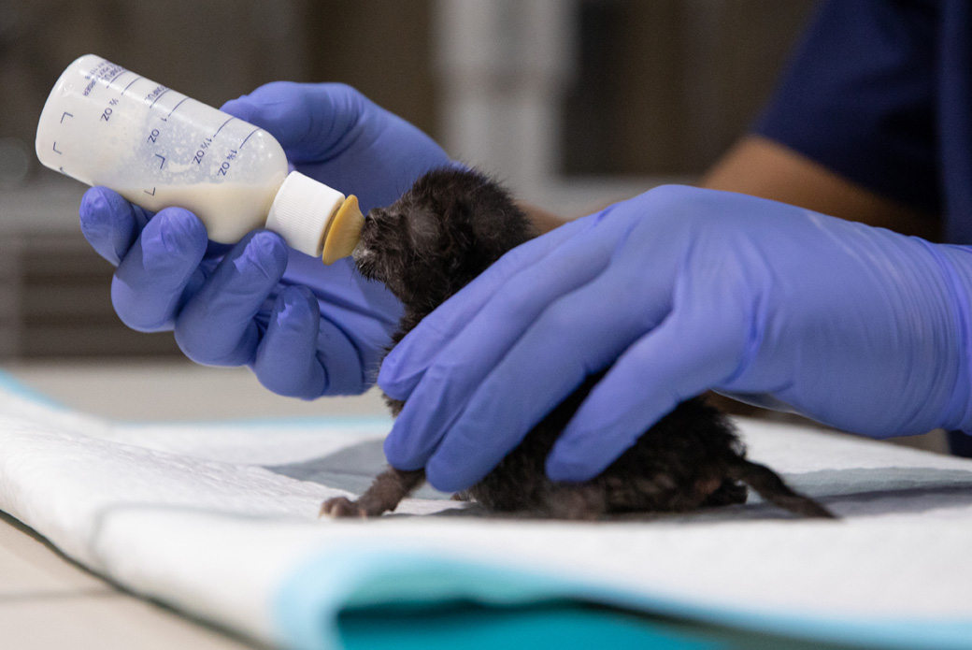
<question>teleop here, will the feeding bottle located at <186, 160> fit between the pads at 1.7cm open?
Options: Yes | No</question>
<answer>No</answer>
<question>What is the direct line distance between the black kitten located at <519, 484> and the white bottle cap located at <303, 212>?
Options: 21.7cm | 11.0cm</question>
<answer>11.0cm</answer>
<question>Looking at the white bottle cap, how wide is it?
Options: 2.4cm | 3.8cm</question>
<answer>2.4cm</answer>
<question>wondering how long the feeding bottle located at <186, 160> is
Options: 19.3cm | 10.9cm</question>
<answer>10.9cm</answer>
<question>How far does the black kitten extend at its longest?
Options: 47.1cm | 10.4cm | 17.3cm | 28.5cm</question>
<answer>17.3cm</answer>
<question>Find the depth of the feeding bottle located at <186, 160>.
Options: 44.0cm | 411.2cm | 92.7cm | 195.3cm</question>
<answer>44.0cm</answer>
<question>Work out how far the black kitten is from the camera's viewpoint.
Options: 42.6cm | 104.7cm | 66.8cm | 27.2cm</question>
<answer>42.6cm</answer>
<question>please estimate depth for the white bottle cap
Options: 43.7cm | 13.6cm | 24.4cm</question>
<answer>43.7cm</answer>
